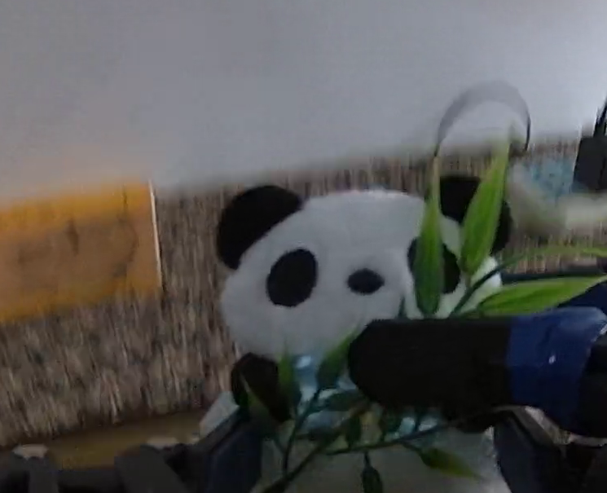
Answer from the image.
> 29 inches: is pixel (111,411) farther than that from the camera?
No
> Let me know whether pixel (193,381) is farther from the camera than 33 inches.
No
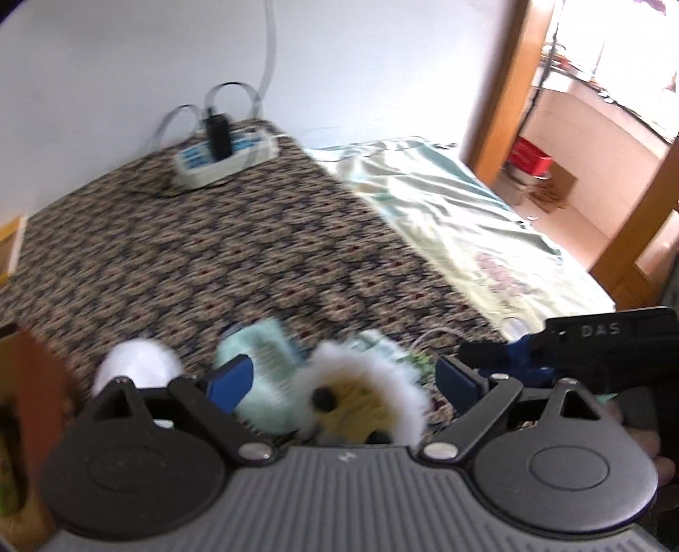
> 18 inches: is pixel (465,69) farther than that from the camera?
Yes
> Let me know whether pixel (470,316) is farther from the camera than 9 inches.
Yes
